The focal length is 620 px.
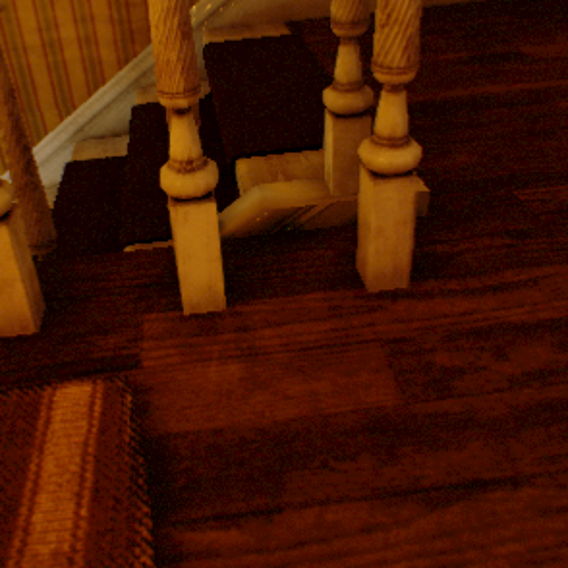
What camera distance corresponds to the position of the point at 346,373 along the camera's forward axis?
102cm

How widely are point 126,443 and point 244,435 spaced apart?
168 mm

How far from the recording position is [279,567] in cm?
79

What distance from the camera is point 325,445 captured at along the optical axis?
92 cm

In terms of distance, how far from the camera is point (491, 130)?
1708 millimetres

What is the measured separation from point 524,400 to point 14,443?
74 centimetres

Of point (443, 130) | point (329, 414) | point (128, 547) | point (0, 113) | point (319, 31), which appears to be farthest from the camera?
point (319, 31)

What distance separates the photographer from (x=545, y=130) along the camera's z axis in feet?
5.56

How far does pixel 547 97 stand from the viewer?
73.8 inches

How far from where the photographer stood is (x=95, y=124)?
2813 millimetres

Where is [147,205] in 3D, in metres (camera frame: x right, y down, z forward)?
(-0.43, -0.25, 1.87)

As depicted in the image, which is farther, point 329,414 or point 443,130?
point 443,130

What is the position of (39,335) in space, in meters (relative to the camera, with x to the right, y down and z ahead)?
(-0.44, 0.09, 1.09)

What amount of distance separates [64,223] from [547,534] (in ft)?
6.18

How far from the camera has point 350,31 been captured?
112cm

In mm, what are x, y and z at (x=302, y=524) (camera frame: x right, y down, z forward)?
(16, 290, 826)

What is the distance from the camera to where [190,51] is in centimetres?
86

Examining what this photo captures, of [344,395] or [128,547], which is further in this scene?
[344,395]

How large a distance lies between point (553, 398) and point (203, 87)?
2166 millimetres

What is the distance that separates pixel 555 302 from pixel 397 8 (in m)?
0.59

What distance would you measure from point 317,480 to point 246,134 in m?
1.09

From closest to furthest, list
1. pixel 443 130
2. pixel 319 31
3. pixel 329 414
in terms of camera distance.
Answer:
1. pixel 329 414
2. pixel 443 130
3. pixel 319 31

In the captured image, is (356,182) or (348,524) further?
(356,182)
